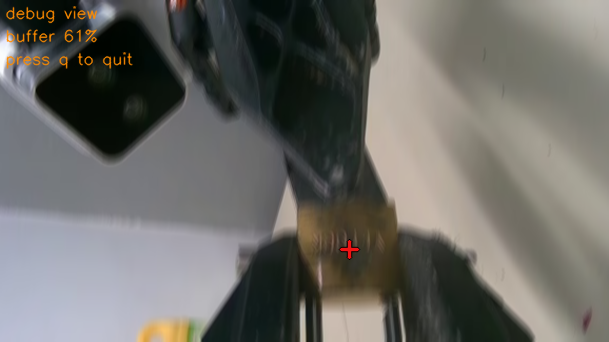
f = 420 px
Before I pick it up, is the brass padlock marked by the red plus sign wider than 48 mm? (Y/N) N
